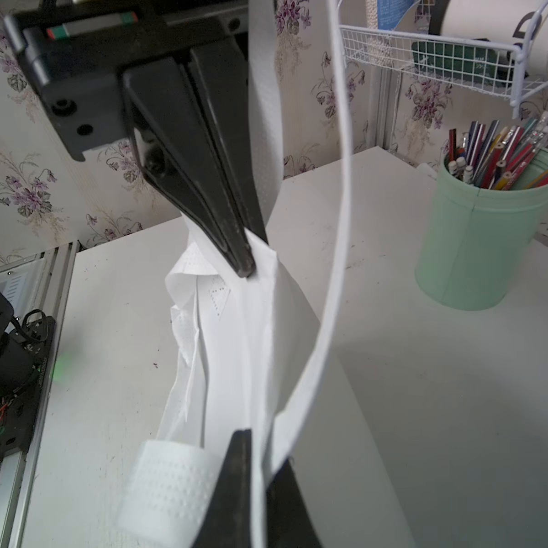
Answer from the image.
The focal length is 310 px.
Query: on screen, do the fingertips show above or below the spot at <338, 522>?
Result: Above.
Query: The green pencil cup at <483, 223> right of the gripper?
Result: Yep.
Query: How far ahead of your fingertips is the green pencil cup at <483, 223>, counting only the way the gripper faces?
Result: 23.4 cm.
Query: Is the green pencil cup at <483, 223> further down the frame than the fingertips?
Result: Nope.
